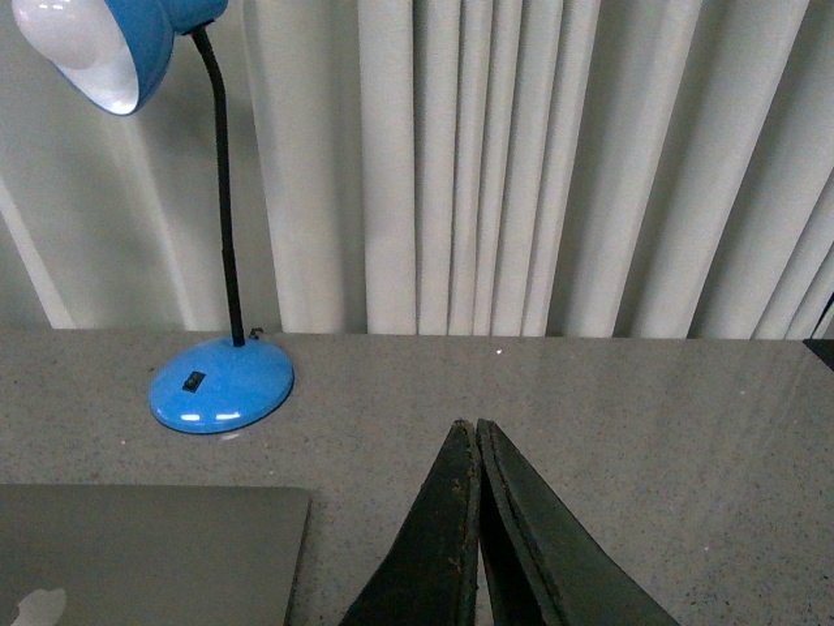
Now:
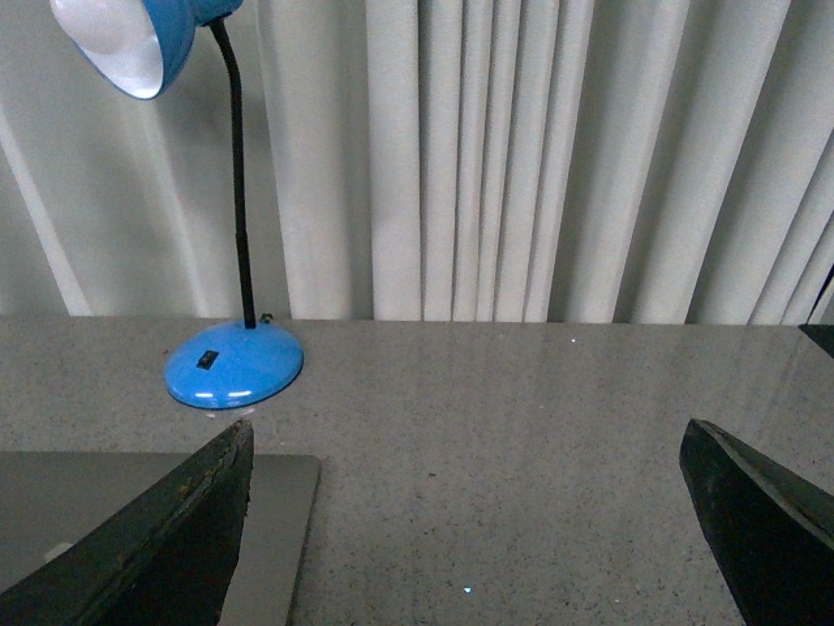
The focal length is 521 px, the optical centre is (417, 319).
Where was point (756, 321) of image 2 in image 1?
[760, 336]
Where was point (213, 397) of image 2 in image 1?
[199, 420]
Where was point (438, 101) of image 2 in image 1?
[434, 111]
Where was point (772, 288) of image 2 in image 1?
[777, 303]
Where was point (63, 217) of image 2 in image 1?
[42, 228]
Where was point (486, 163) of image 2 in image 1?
[484, 175]
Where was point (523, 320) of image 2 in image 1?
[521, 334]
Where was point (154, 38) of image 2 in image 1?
[127, 52]
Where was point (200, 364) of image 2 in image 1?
[185, 387]
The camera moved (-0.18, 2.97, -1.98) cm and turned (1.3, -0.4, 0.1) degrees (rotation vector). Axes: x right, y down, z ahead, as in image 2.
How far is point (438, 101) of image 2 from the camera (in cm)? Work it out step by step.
Match in image 1: (434, 111)
Lens distortion: small
With the camera's turn undone = (434, 111) rotated by (-1.3, 0.4, -0.1) degrees = (437, 125)
Disparity in y = 125 - 101 = 24 px
Pixels from centre = 125 - 319 = -194 px
Depth = (focal length · move down - pixels from centre · move ahead) / disparity = (521 · 2.97 - (-194) · (-1.98)) / 24 = (1547.37 - 384.12) / 24 = 1163.25 / 24 = 48.5 cm
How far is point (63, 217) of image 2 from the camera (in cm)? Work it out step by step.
Match in image 1: (42, 228)
Lens distortion: small
With the camera's turn undone = (42, 228) rotated by (-1.3, 0.4, -0.1) degrees = (49, 241)
Disparity in y = 241 - 217 = 24 px
Pixels from centre = 241 - 319 = -78 px
Depth = (focal length · move down - pixels from centre · move ahead) / disparity = (521 · 2.97 - (-78) · (-1.98)) / 24 = (1547.37 - 154.44) / 24 = 1392.93 / 24 = 58.0 cm
